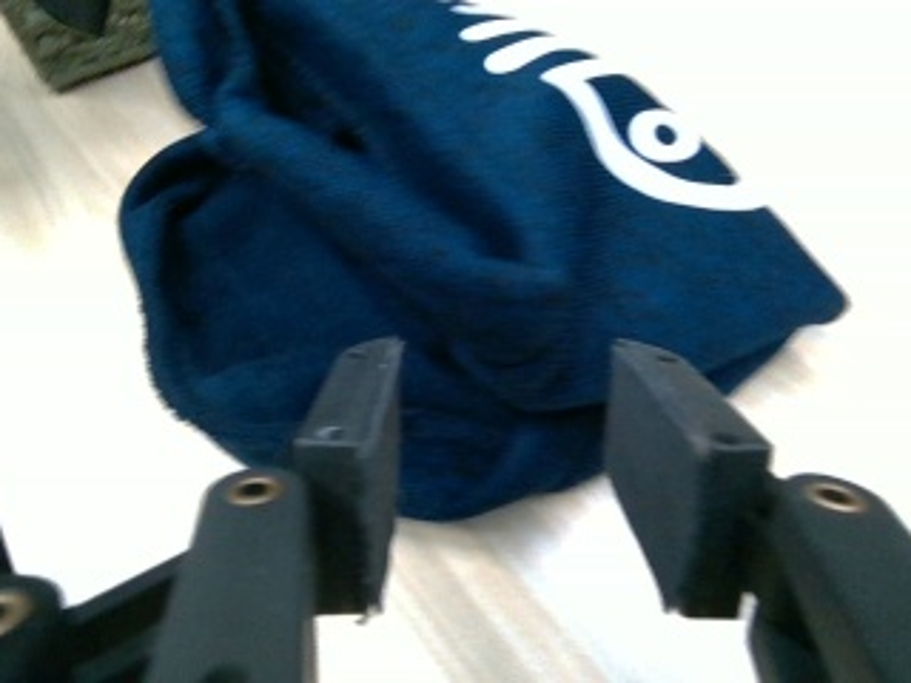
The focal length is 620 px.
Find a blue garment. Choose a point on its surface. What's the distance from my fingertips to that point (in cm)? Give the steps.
Where the fingertips would meet: at (492, 377), depth ≈ 11.2 cm
Blue garment: at (436, 189), depth ≈ 17.9 cm
Ahead = object depth − fingertip depth = 17.9 − 11.2 = 6.7 cm
Right of the fingertips ≈ -1.1 cm
Down from the fingertips ≈ -5.0 cm
Total distance = √(ahead² + right² + down²) = √(6.7² + (-1.1)² + (-5.0)²) = 8.4 cm
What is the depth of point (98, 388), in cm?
20.8
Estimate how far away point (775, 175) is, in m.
0.24
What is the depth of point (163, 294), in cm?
21.5
